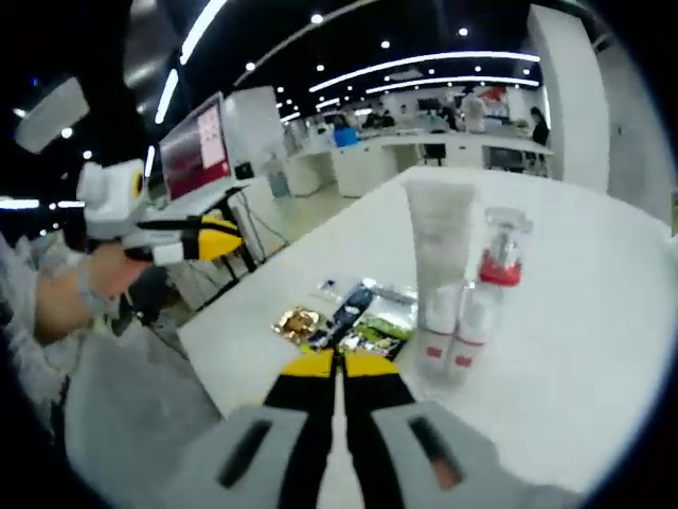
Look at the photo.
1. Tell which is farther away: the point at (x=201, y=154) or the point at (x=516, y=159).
The point at (x=516, y=159).
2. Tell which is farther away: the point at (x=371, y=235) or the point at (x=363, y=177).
The point at (x=363, y=177).
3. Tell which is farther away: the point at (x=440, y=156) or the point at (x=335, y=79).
The point at (x=335, y=79).
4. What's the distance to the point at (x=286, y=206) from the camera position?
~3.46 m.
